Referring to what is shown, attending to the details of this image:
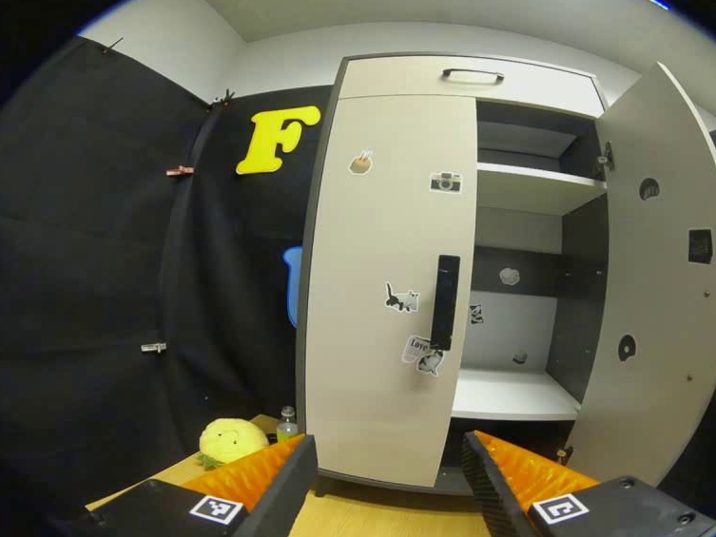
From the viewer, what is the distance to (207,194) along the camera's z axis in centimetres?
102.6

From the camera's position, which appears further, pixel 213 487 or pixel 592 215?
pixel 592 215

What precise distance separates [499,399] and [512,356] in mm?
232

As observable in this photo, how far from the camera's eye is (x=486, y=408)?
1.382ft

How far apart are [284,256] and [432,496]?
33.86 inches

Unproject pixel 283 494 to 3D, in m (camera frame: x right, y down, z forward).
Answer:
(-0.033, 0.098, 0.085)

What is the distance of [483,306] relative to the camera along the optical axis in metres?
0.68

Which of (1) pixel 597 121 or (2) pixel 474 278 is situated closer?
(1) pixel 597 121

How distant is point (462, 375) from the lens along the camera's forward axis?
604 millimetres

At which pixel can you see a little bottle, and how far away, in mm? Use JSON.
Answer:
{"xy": [287, 422], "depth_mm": 626}

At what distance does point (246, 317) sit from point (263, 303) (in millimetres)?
89

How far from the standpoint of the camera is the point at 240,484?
0.08 m

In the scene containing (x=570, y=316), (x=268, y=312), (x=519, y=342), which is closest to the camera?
(x=570, y=316)

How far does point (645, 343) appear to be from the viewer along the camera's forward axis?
23.4 cm

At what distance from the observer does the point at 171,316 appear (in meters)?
0.96

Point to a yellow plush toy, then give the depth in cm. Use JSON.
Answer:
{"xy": [232, 439], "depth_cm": 59.3}

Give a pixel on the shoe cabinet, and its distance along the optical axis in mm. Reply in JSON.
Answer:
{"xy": [467, 79], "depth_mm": 432}

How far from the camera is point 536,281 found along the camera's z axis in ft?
2.10

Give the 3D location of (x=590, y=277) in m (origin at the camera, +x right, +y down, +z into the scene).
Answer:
(0.428, 0.007, 0.443)

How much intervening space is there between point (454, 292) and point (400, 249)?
0.11 meters
